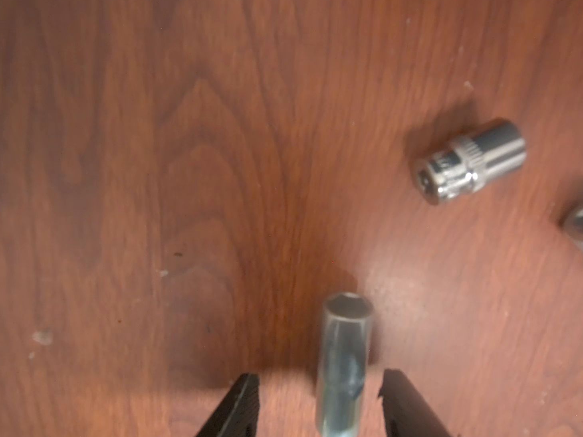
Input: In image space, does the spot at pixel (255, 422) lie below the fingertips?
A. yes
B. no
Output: A. yes
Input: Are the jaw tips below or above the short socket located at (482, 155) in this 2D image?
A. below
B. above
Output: A. below
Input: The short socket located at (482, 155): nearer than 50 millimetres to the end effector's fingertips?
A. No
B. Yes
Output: A. No
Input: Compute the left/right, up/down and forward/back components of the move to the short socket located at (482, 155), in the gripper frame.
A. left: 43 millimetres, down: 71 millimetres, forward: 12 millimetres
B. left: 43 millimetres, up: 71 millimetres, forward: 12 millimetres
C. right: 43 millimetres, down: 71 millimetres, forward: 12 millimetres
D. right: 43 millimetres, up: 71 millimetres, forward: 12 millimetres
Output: D. right: 43 millimetres, up: 71 millimetres, forward: 12 millimetres
